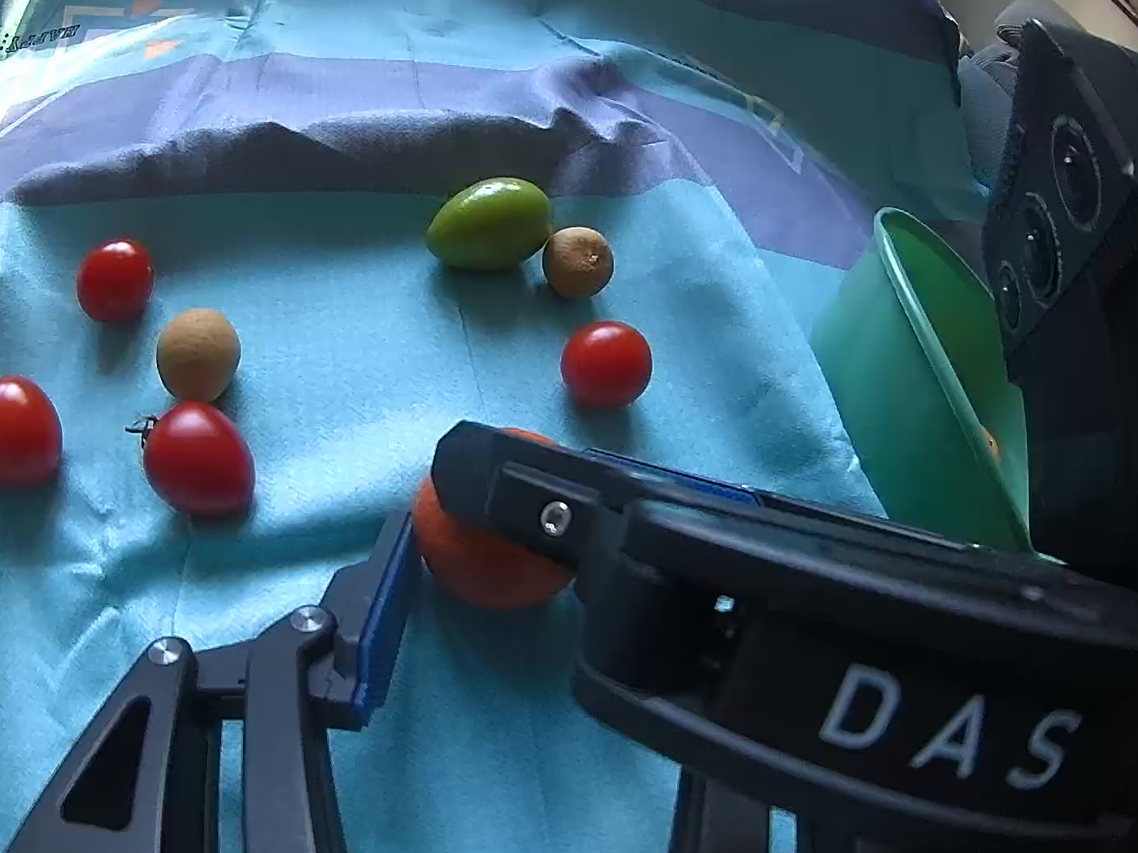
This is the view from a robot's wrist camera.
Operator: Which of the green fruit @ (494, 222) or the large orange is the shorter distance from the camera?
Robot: the large orange
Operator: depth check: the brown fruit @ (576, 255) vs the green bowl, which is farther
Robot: the brown fruit
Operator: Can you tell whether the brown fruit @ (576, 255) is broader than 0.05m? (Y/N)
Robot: N
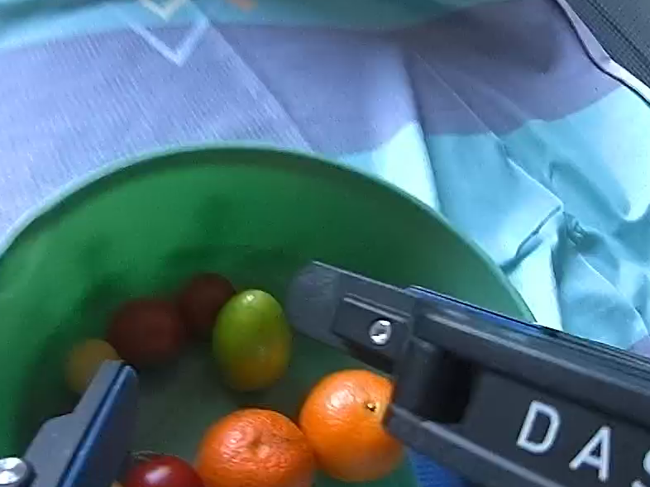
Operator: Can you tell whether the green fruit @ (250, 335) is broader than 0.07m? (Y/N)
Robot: N
